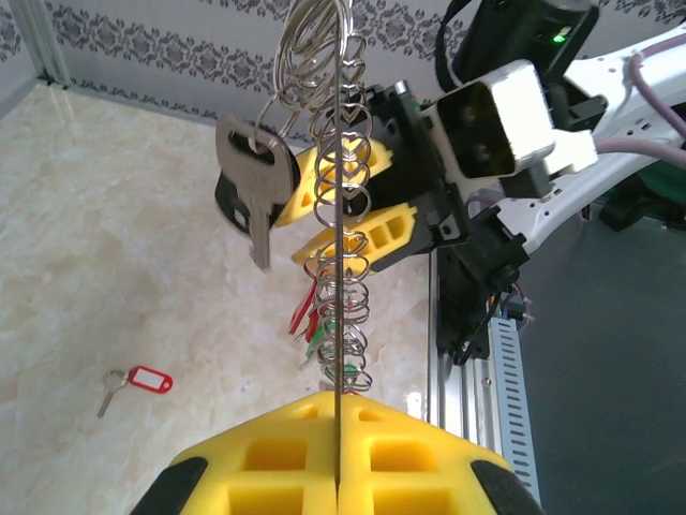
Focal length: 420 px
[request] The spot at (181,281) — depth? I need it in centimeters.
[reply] 55 cm
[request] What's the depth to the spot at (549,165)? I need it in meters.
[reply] 0.18 m
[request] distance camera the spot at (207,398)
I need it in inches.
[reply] 18 in
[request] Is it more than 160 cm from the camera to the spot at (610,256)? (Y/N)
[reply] N
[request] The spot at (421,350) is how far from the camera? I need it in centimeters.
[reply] 55 cm
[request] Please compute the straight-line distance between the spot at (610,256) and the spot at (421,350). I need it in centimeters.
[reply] 42 cm
